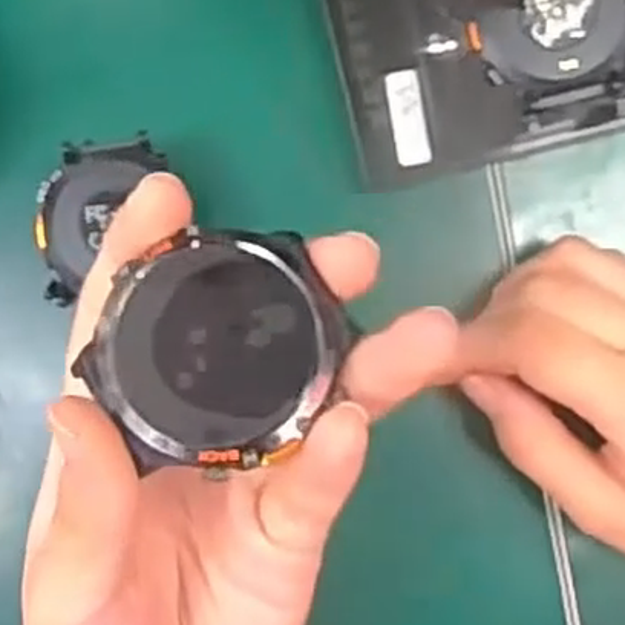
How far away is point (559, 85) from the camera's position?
0.339 m

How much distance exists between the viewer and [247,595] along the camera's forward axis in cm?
24.6

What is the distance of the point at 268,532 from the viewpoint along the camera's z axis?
237 millimetres

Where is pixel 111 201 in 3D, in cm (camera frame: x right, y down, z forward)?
(-6.4, -3.5, 33.6)

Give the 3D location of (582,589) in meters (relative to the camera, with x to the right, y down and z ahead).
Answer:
(0.092, 0.096, 0.374)

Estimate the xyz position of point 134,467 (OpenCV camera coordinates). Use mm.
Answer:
(-36, 31, 210)

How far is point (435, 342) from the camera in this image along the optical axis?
0.662 feet

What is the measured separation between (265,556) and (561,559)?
0.547ft

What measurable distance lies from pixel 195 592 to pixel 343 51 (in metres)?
0.188

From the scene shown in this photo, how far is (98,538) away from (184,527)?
0.134 ft

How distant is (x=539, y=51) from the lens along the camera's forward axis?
34.0 centimetres

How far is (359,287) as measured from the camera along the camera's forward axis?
21.6 centimetres

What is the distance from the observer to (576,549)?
0.373 meters

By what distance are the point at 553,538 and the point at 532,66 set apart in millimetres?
158

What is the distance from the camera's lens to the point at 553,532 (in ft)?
1.222

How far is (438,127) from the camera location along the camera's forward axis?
35.2 cm

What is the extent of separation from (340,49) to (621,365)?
0.441 feet
